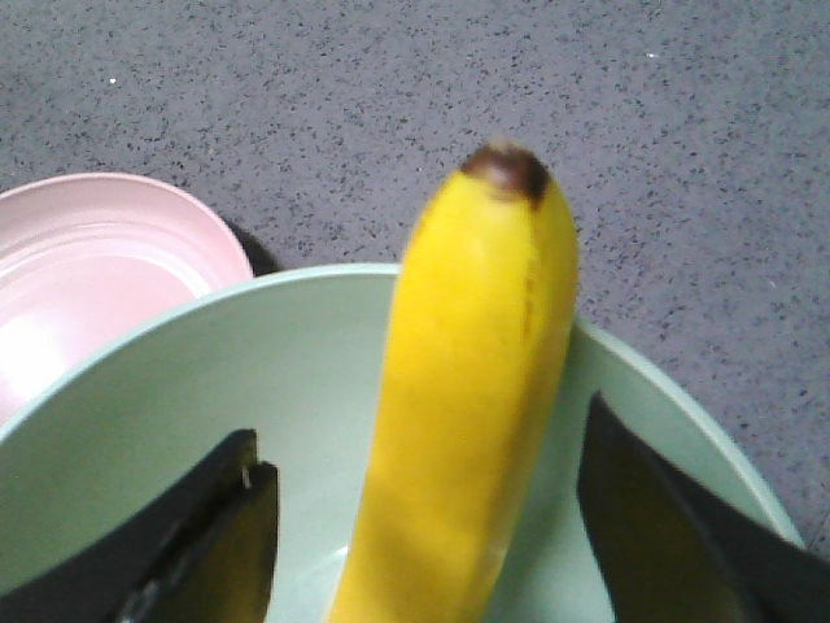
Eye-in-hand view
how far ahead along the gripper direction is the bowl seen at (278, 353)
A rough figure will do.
6 centimeters ahead.

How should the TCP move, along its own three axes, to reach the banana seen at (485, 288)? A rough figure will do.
Move 1 centimeter right, 3 centimeters up and 1 centimeter forward.

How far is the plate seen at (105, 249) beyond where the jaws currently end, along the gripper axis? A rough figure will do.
19 centimeters from the fingertips.

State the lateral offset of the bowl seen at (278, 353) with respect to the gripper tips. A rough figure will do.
4 centimeters left, approximately.

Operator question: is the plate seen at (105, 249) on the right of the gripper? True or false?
False

